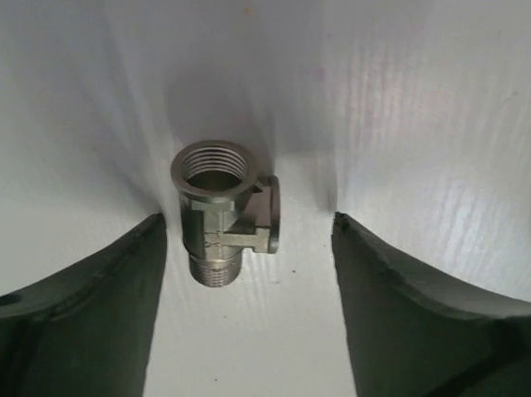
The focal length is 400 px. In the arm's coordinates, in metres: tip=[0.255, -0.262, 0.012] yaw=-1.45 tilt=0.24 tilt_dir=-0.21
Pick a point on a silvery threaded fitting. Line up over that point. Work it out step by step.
Silvery threaded fitting: at (221, 214)
Where the gripper would land: (249, 221)
Error right in the image ≈ -0.009 m
Error up in the image ≈ 0.022 m
Image right, in the arm's axes = (cos(yaw), sin(yaw)) = (cos(-1.45), sin(-1.45)) = (0.121, -0.993)
Image up, in the arm's axes = (-sin(yaw), cos(yaw)) = (0.993, 0.121)
Move = error right × image right + error up × image up = -0.009 × (0.121, -0.993) + 0.022 × (0.993, 0.121) = (0.021, 0.012) m
New position = tip + move = (0.255, -0.262) + (0.021, 0.012) = (0.276, -0.250) m
Distance to move = √(0.021² + 0.012²) = 0.024 m
Already lined up (within 0.02 m)? 0.024 ≥ 0.02, so no
